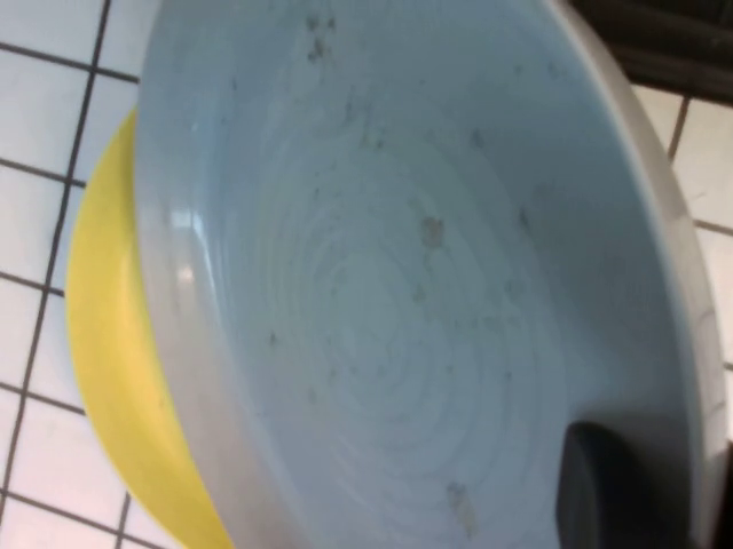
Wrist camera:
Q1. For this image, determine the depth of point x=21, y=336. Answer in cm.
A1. about 33.1 centimeters

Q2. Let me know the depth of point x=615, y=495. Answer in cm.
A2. about 8.9 centimeters

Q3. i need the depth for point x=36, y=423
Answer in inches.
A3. about 13.4 inches

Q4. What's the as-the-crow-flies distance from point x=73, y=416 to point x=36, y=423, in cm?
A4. about 2.0 centimeters

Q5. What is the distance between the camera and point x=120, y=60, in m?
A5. about 0.292 meters

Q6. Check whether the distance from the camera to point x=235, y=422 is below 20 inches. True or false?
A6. true

